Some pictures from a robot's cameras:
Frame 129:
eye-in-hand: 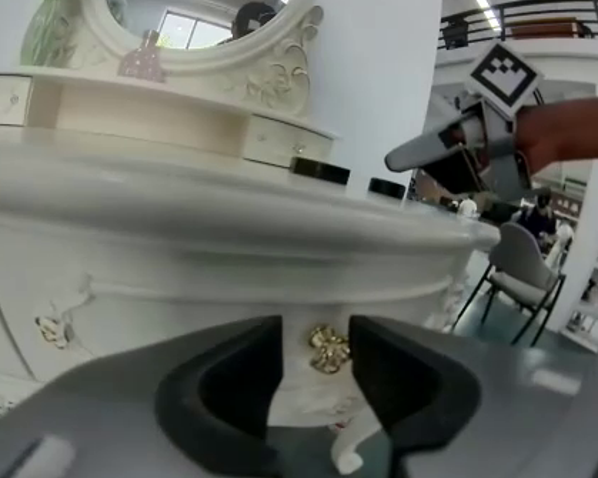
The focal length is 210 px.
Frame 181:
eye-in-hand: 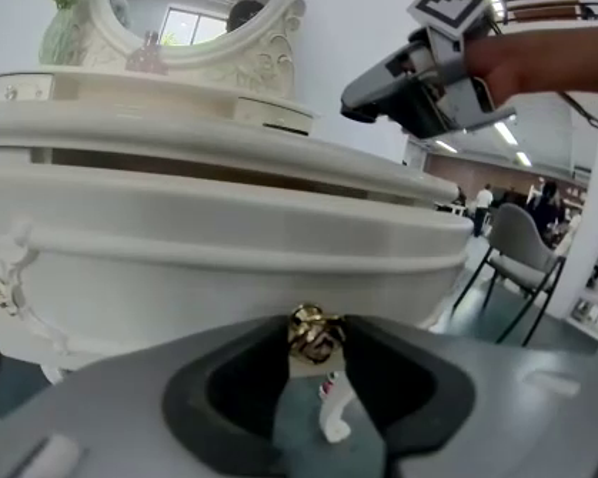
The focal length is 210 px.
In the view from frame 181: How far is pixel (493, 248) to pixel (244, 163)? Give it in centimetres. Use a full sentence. The estimated distance from pixel (244, 163) to pixel (493, 248) is 167.9 cm.
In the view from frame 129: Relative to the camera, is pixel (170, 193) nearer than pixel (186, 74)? yes
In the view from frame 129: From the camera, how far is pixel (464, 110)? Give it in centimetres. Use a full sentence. The distance between the lens and pixel (464, 110) is 15.6 cm.
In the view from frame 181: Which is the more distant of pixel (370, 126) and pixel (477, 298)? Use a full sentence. Checking pixel (370, 126) against pixel (477, 298), the farther from the camera turns out to be pixel (477, 298).
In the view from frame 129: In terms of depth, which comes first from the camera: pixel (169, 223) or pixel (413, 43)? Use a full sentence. Depth-wise, of pixel (169, 223) and pixel (413, 43), the nearer is pixel (169, 223).
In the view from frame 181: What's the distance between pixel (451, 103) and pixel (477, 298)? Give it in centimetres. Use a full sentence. From pixel (451, 103) to pixel (477, 298) it is 205.9 cm.
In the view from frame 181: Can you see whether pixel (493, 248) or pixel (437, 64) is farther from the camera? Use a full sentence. Between pixel (493, 248) and pixel (437, 64), the object deeper in the scene is pixel (493, 248).
